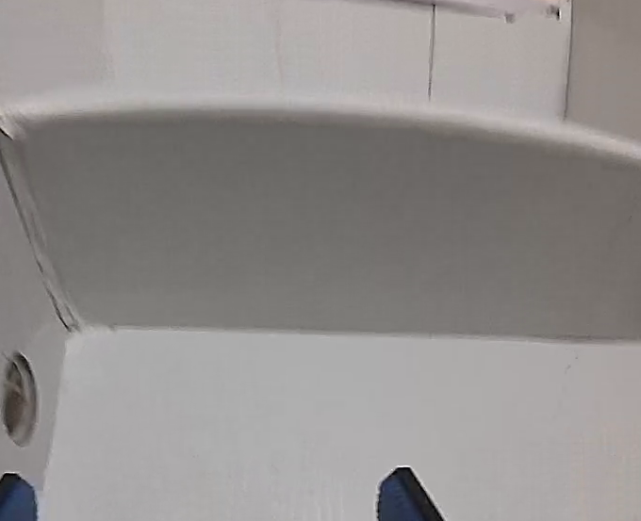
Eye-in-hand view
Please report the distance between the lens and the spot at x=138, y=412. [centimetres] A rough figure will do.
22 centimetres, roughly.
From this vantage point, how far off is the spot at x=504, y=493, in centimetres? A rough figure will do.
22 centimetres or so.
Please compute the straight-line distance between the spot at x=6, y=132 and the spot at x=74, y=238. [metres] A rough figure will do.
Somewhere around 0.05 metres.
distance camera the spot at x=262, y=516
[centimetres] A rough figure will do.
The spot at x=262, y=516 sits about 20 centimetres away.
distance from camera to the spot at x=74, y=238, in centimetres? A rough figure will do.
It's roughly 20 centimetres from the lens.
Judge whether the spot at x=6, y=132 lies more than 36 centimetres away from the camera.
No
